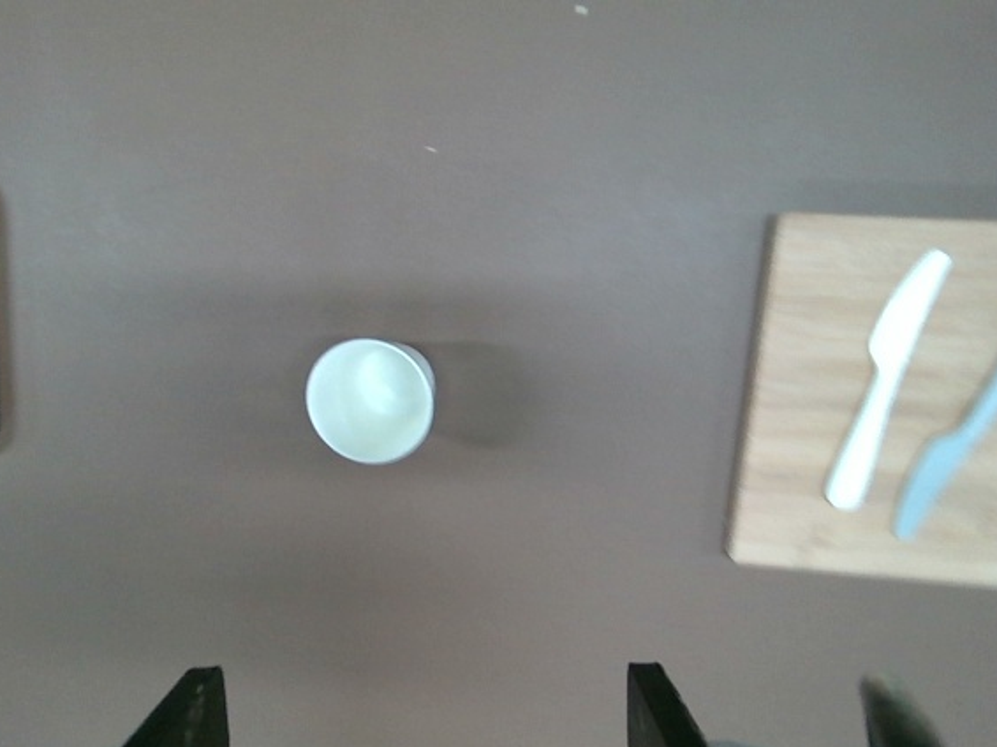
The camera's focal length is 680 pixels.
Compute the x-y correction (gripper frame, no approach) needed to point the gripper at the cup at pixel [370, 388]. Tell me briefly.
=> Move 5.6 cm left and 4.9 cm up.
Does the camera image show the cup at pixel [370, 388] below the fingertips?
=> No.
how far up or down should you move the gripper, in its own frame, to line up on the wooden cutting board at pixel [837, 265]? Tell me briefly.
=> Shift 13.0 cm up.
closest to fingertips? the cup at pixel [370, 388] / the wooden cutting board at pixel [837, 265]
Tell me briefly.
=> It would be the cup.
